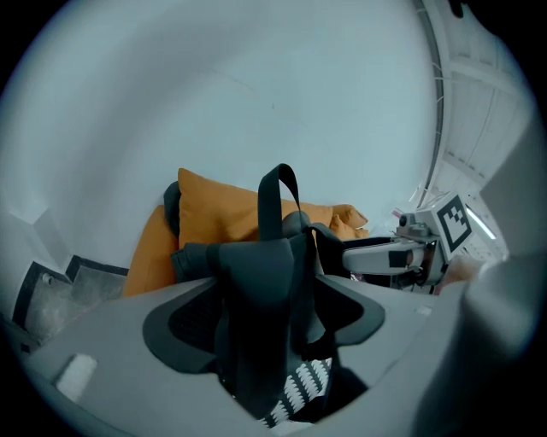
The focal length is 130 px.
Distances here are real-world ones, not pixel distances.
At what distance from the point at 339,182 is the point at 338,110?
1.096ft

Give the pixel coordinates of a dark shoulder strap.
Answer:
(270, 205)

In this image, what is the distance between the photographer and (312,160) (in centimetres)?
46.9

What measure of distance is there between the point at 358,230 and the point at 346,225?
0.219 m

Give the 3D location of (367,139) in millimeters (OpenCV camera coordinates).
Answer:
(480, -398, 514)

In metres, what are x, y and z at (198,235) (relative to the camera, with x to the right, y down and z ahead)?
(-0.144, 0.035, 0.229)

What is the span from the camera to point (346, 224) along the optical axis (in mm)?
615

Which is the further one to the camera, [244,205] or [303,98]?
[303,98]

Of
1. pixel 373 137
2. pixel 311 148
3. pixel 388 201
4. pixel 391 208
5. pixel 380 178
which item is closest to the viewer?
pixel 311 148

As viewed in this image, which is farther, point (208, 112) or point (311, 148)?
point (311, 148)

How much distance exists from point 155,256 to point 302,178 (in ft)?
1.708

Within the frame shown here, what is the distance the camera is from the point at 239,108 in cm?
27.8

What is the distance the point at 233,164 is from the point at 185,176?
7.02 inches

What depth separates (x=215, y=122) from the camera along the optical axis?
276 millimetres

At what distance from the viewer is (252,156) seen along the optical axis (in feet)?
1.229

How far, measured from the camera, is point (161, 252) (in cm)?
22.2

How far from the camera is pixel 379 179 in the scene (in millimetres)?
787

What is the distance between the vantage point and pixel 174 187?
286 millimetres
